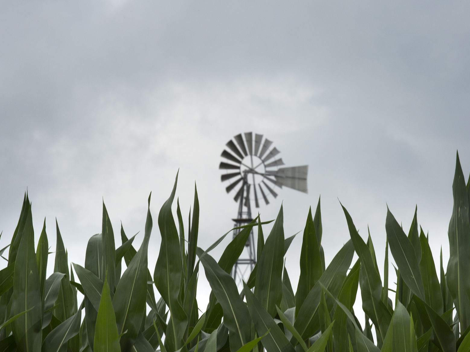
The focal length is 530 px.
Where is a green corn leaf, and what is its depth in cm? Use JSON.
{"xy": [461, 253], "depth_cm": 163.7}
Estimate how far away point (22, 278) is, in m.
1.640
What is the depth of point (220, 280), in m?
1.625
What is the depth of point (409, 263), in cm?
163.5
